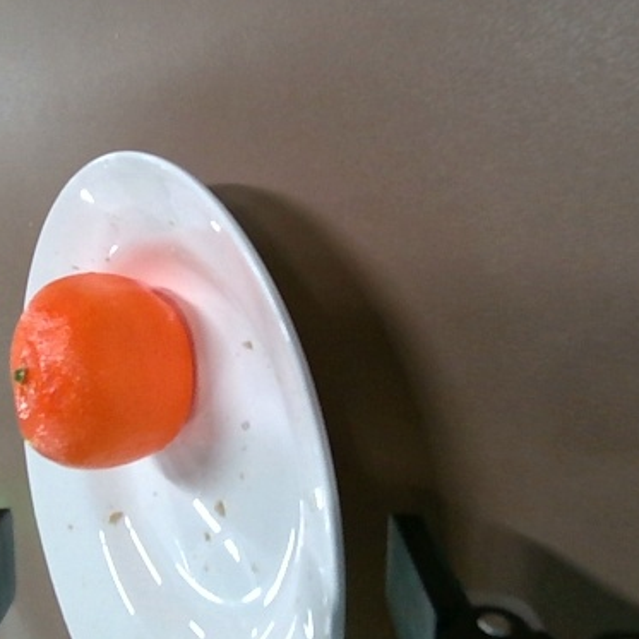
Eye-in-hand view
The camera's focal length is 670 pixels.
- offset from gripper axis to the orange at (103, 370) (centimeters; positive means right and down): [-3.8, -2.5]
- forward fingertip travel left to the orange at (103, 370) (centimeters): 6.1
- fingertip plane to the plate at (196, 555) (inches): 3.5
